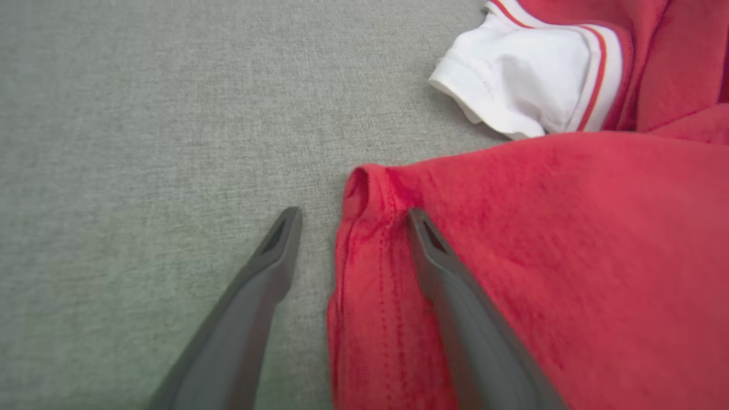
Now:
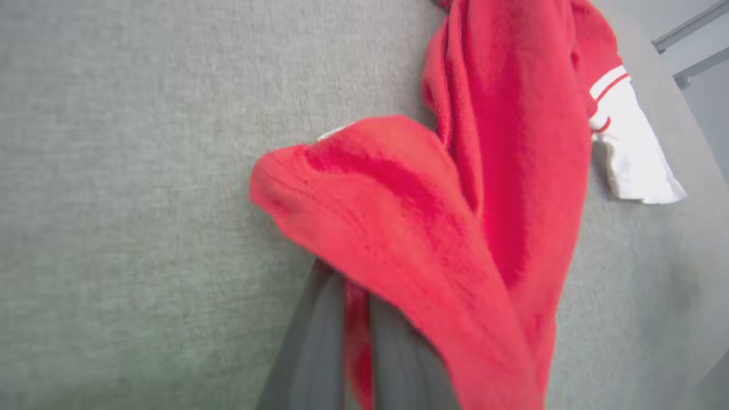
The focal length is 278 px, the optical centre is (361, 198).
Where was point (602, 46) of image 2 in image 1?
out of view
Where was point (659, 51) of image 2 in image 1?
out of view
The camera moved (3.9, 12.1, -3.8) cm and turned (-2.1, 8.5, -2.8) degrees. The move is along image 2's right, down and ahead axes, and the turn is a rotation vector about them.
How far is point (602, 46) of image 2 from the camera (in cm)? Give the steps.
In image 1: out of view, so can't triangulate
Estimated depth ~ 22.6 cm
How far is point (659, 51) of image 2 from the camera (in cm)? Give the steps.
In image 1: out of view, so can't triangulate
Estimated depth ~ 37.2 cm
